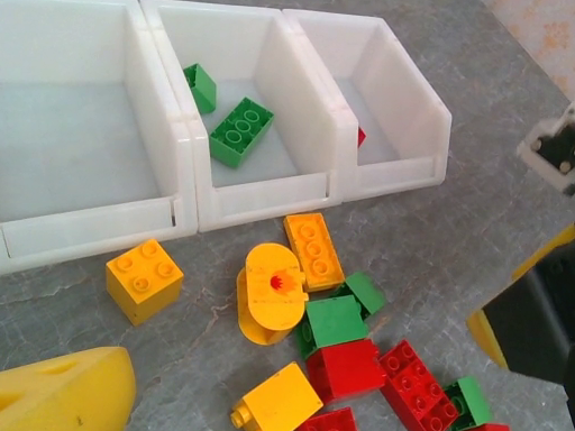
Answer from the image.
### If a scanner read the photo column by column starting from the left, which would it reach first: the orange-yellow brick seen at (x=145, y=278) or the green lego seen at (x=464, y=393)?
The orange-yellow brick

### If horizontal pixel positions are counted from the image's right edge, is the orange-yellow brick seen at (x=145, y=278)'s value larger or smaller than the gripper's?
Larger

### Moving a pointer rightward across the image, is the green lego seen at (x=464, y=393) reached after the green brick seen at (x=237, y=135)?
Yes

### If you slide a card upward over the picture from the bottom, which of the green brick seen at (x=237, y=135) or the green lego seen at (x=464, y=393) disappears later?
The green brick

